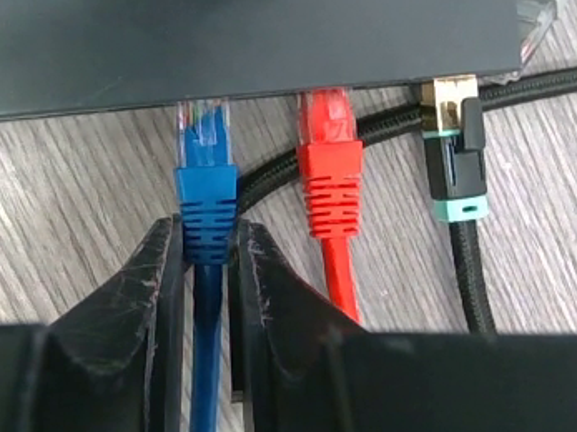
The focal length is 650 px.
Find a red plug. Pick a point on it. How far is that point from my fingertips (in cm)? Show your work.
Where the fingertips would meet: at (213, 237), depth ≈ 14.9 cm
Red plug: at (331, 152), depth ≈ 14.3 cm
Ahead = object depth − fingertip depth = 14.3 − 14.9 = -0.6 cm
Right of the fingertips ≈ 2.6 cm
Down from the fingertips ≈ -1.9 cm
Straight-line distance = √(ahead² + right² + down²) = √((-0.6)² + 2.6² + (-1.9)²) = 3.3 cm
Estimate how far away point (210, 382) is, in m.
0.137
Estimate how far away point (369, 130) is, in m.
0.162
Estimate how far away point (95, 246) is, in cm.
15.3
